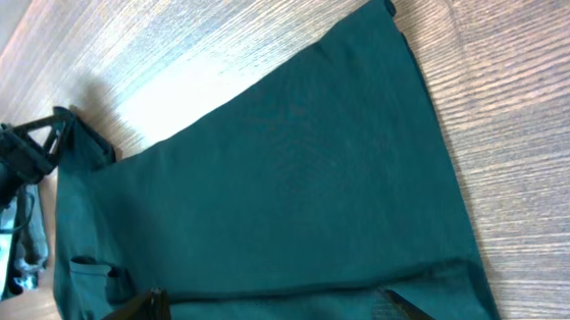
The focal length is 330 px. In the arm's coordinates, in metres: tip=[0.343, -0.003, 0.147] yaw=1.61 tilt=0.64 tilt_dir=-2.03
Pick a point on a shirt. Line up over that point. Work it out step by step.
Shirt: pixel (273, 174)
Going straight down, the gripper lands at: (398, 206)
Gap right in the picture ≈ -0.103 m
Gap up in the picture ≈ 0.014 m
Picture right, in the arm's axes = (cos(yaw), sin(yaw)) = (cos(1.61), sin(1.61)) = (-0.039, 0.999)
Picture up, in the arm's axes = (-sin(yaw), cos(yaw)) = (-0.999, -0.039)
Move = gap right × picture right + gap up × picture up = -0.103 × (-0.039, 0.999) + 0.014 × (-0.999, -0.039) = (-0.010, -0.103) m
Goal = tip + move = (0.343, -0.003) + (-0.010, -0.103) = (0.333, -0.106) m
Distance to move = √((-0.010)² + (-0.103)²) = 0.103 m
Lined up before moving (within 0.02 m)? 0.103 ≥ 0.02, so no
